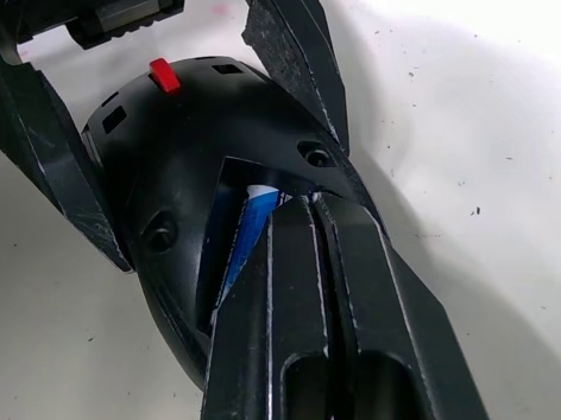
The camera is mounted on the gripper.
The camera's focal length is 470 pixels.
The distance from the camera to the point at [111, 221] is 10.2 cm.
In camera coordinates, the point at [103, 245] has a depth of 10.0 cm.
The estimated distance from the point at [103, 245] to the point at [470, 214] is 8.9 cm.
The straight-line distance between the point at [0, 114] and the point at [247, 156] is 5.7 cm.
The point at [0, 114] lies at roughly 10.2 cm from the camera.
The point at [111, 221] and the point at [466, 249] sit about 8.4 cm from each other.
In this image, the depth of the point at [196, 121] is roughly 11.0 cm.
